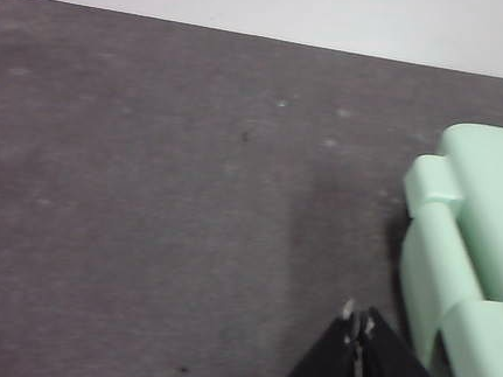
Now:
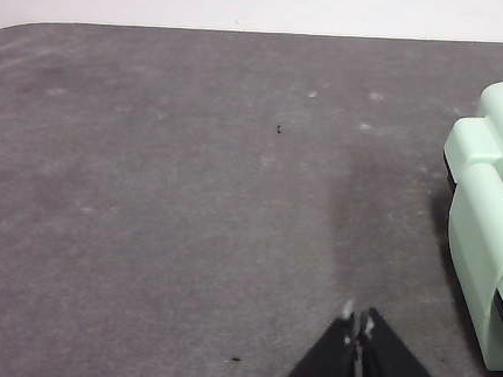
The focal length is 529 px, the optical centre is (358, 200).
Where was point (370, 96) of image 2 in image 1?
[338, 112]
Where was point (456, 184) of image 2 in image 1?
[412, 219]
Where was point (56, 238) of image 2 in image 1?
[9, 229]
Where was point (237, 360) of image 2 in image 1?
[184, 370]
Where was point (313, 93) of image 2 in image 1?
[282, 103]
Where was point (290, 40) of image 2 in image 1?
[264, 44]
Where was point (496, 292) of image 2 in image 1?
[438, 330]
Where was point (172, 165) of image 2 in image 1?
[134, 163]
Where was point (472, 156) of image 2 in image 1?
[429, 195]
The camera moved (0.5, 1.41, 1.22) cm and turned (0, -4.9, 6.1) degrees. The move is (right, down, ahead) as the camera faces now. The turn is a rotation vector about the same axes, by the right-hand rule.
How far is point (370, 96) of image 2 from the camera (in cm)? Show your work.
Same point in image 1: (338, 112)
Lens distortion: small
Corrected for the turn = (338, 112) rotated by (0, 4.9, -6.1) degrees = (374, 112)
Disparity in y = 112 - 96 = 16 px
Pixels from centre = 112 - 200 = -88 px
Depth = (focal length * move down - pixels from centre * move ahead) / disparity = (529 * 1.41 - (-88) * 1.22) / 16 = (745.89 - (-107.36)) / 16 = 853.25 / 16 = 53.3 cm
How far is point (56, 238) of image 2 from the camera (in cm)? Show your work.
Same point in image 1: (9, 229)
Lens distortion: small
Corrected for the turn = (9, 229) rotated by (0, 4.9, -6.1) degrees = (75, 260)
Disparity in y = 260 - 238 = 22 px
Pixels from centre = 260 - 200 = 60 px
Depth = (focal length * move down - pixels from centre * move ahead) / disparity = (529 * 1.41 - 60 * 1.22) / 22 = (745.89 - 73.2) / 22 = 672.69 / 22 = 30.6 cm
